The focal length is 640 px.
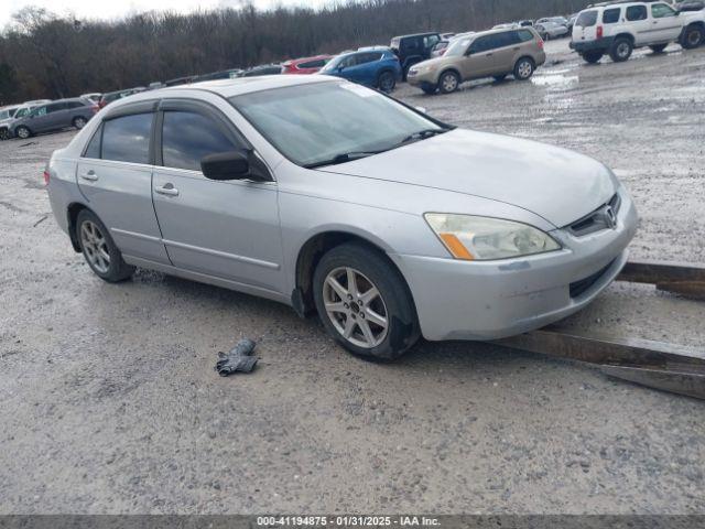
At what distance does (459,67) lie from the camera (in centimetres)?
2125

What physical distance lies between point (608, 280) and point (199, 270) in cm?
274

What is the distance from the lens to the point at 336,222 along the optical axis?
11.7 feet

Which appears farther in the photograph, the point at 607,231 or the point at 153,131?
the point at 153,131

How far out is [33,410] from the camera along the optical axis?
151 inches

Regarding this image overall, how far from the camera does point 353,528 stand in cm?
259

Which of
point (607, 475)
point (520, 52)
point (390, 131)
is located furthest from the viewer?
point (520, 52)

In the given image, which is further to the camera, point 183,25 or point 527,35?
point 183,25

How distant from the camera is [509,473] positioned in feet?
9.10

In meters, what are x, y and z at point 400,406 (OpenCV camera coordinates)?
(0.25, 0.74, 3.36)

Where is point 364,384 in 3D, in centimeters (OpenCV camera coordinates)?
(7, 67, 362)

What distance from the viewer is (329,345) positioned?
163 inches

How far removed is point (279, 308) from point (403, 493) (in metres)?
2.30

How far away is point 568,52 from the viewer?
105 ft

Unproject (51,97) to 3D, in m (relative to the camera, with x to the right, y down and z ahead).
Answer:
(-25.65, -14.21, 54.78)

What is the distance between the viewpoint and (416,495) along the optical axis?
8.91 ft

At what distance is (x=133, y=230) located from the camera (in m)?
5.08

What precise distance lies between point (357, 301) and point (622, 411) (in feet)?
4.89

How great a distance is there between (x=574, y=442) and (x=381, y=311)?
124cm

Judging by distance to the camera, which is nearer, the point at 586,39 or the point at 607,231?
the point at 607,231

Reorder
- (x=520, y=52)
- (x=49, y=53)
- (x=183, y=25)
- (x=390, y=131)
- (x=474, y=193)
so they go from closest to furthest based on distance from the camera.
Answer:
1. (x=474, y=193)
2. (x=390, y=131)
3. (x=520, y=52)
4. (x=49, y=53)
5. (x=183, y=25)

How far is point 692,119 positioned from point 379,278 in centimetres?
883

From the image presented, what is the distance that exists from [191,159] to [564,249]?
2624 millimetres
